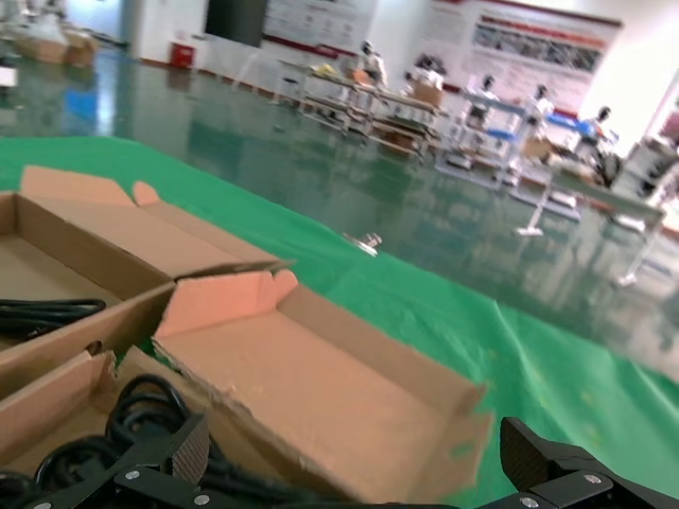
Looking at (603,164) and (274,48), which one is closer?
(603,164)

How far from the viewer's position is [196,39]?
19.612 feet

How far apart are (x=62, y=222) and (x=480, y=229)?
3.054m

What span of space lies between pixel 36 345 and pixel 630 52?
193.69 inches

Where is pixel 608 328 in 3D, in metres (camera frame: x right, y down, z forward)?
(1.461, 0.394, 2.254)

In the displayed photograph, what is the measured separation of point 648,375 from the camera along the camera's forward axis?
0.548 metres

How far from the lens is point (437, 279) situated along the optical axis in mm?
659

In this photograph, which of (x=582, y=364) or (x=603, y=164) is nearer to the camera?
(x=582, y=364)

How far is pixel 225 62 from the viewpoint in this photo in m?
5.713

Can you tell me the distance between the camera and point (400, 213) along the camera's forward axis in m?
3.110

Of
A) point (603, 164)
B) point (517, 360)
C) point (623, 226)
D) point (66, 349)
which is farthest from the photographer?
point (623, 226)

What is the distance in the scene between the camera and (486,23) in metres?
4.311

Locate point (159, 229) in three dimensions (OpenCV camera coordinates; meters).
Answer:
(-0.241, -0.035, 0.548)

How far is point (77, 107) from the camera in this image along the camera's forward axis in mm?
3692

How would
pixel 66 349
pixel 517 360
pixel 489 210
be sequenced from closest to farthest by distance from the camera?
pixel 66 349 → pixel 517 360 → pixel 489 210

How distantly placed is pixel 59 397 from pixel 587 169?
306.9 cm

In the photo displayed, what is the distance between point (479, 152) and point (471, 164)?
0.493 feet

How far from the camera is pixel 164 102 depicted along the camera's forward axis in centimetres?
443.0

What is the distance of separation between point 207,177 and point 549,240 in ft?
10.312

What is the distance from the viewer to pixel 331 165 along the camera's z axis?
3777 millimetres

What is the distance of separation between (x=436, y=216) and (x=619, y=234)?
1.935 metres

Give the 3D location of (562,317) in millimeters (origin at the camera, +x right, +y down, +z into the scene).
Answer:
(1200, 332, 2239)
